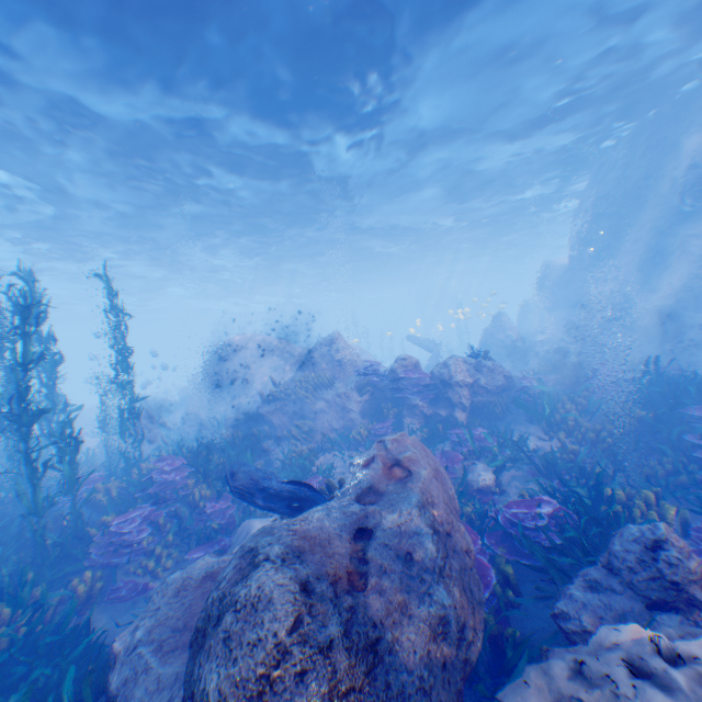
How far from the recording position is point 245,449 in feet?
39.9

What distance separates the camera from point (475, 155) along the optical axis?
17453mm

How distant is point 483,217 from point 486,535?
1017 inches

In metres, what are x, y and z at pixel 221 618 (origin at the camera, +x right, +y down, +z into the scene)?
(-1.20, 2.47, 3.25)

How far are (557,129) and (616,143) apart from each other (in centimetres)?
420

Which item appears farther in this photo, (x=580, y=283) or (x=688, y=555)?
(x=580, y=283)

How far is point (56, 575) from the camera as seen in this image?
7.15 m

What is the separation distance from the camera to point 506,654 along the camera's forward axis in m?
4.61

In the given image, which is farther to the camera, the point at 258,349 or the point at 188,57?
the point at 258,349

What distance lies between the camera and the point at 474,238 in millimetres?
33094

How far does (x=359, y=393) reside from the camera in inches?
498

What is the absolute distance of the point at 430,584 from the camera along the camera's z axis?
4070 mm

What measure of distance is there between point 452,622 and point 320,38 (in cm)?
1338

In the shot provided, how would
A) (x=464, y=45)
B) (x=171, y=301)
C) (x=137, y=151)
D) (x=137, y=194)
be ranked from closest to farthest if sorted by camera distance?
1. (x=464, y=45)
2. (x=137, y=151)
3. (x=137, y=194)
4. (x=171, y=301)

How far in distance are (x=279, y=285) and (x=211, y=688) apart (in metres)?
44.2

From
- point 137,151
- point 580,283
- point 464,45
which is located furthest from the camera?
point 580,283

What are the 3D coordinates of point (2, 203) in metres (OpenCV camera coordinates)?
(-16.63, -7.05, 16.77)

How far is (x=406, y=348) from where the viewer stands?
57.8 m

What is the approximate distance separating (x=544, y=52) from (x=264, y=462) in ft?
53.2

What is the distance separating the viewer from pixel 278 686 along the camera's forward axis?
8.84 ft

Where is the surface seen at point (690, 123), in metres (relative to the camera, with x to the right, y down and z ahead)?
(14.11, -9.46, 14.59)

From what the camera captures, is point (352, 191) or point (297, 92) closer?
point (297, 92)

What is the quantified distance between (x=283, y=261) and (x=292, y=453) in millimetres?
25269
